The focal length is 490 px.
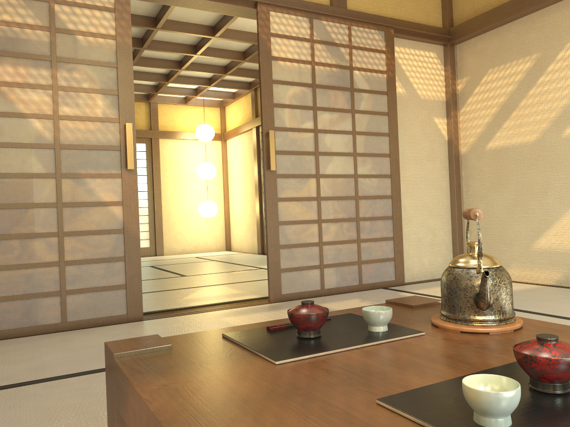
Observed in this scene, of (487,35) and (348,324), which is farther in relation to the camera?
(487,35)

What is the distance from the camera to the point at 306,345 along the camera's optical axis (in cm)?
110

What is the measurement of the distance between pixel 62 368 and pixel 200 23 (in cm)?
485

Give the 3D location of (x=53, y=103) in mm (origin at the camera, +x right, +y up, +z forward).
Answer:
(-1422, 674, 3027)

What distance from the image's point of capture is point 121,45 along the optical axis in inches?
127

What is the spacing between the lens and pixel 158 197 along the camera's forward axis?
9.29 metres

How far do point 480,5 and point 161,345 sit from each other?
4481 millimetres

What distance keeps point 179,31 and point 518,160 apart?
405 centimetres

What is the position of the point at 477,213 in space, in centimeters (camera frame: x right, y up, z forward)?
(47, 0, 120)

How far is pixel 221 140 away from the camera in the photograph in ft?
32.5

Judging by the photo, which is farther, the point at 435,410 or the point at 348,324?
the point at 348,324

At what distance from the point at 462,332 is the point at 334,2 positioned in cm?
358

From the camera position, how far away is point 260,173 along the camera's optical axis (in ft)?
28.1

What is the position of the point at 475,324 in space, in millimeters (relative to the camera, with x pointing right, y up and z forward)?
(456, -266, 1181)

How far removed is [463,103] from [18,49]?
147 inches

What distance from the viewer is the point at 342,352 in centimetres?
106

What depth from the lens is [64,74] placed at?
10.1ft

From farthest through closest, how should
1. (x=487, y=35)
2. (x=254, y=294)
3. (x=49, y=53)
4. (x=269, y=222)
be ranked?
(x=487, y=35) > (x=254, y=294) > (x=269, y=222) > (x=49, y=53)

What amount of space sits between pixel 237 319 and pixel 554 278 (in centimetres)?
261

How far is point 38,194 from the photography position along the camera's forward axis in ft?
9.79

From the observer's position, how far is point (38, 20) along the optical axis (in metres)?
3.01

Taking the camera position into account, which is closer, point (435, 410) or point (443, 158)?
point (435, 410)

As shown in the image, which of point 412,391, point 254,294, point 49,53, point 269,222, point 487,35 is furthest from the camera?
point 487,35
